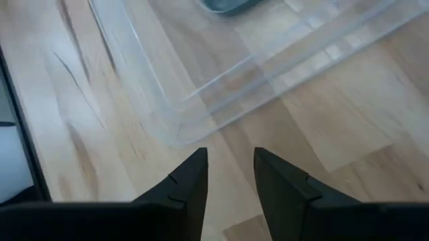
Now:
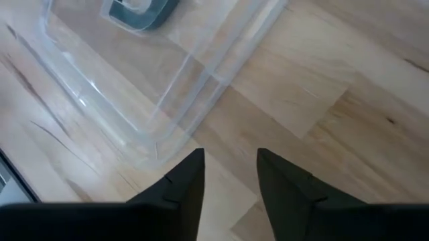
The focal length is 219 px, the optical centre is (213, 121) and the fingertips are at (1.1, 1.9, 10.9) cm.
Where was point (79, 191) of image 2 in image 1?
[77, 141]
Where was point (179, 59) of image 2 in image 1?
[239, 55]
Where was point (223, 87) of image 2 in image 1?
[273, 96]
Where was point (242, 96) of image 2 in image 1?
[288, 111]
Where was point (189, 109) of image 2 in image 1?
[227, 104]
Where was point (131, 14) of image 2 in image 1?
out of view
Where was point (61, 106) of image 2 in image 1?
[93, 51]
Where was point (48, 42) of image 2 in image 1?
out of view
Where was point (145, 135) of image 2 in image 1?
[172, 111]
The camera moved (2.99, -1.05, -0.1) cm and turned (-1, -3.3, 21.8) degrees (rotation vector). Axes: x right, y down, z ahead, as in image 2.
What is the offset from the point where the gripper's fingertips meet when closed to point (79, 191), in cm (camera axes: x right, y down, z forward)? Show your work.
Match in image 1: (77, 141)
Lens distortion: small
Without the rotation = (77, 141) rotated by (1, 3.3, -21.8) degrees = (110, 182)
Parallax in x = 110 − 79 = 31 px
Pixels from centre = 110 − 213 = -103 px
Depth = (focal length × move right − pixels from centre × move ahead) ÷ parallax = (219 × 2.99 − (-103) × (-0.1)) ÷ 31 = (654.81 − 10.3) ÷ 31 = 644.51 ÷ 31 = 20.8 cm
Right of the camera ≈ -12.9 cm
Down from the camera ≈ 6.8 cm
Offset = (right, down, depth) − fingertips = (-12.9, 6.8, 20.8) − (1.1, 1.9, 10.9) = (-14.0, 4.9, 9.9) cm
Is that point where the fingertips would close? no
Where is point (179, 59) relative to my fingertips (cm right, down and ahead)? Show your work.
Match in image 1: (239, 55)
Lens distortion: small
Without the rotation = (239, 55) rotated by (1, 3.3, -21.8) degrees = (224, 43)
Parallax in x = 224 − 179 = 45 px
Pixels from centre = 224 − 213 = 11 px
Depth = (focal length × move right − pixels from centre × move ahead) ÷ parallax = (219 × 2.99 − 11 × (-0.1)) ÷ 45 = (654.81 − (-1.1)) ÷ 45 = 655.91 ÷ 45 = 14.6 cm
Right of the camera = (x − centre x) × depth ÷ focal length = (179 − 213) × 14.6 ÷ 219 = -2.3 cm
Down from the camera = (y − centre y) × depth ÷ focal length = (59 − 121) × 14.6 ÷ 219 = -4.1 cm
Offset = (right, down, depth) − fingertips = (-2.3, -4.1, 14.6) − (1.1, 1.9, 10.9) = (-3.4, -6.0, 3.7) cm
Is that point where the fingertips would close? no
